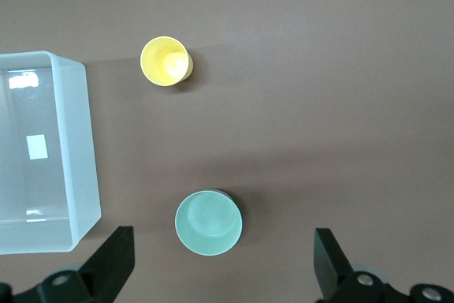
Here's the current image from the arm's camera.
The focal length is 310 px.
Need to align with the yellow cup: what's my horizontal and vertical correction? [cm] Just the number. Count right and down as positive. (-13.3, -12.7)
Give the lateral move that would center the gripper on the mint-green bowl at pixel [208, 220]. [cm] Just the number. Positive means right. -6.1
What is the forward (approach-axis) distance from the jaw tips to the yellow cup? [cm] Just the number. 40.2
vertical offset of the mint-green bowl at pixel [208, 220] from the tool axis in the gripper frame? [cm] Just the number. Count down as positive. 17.2
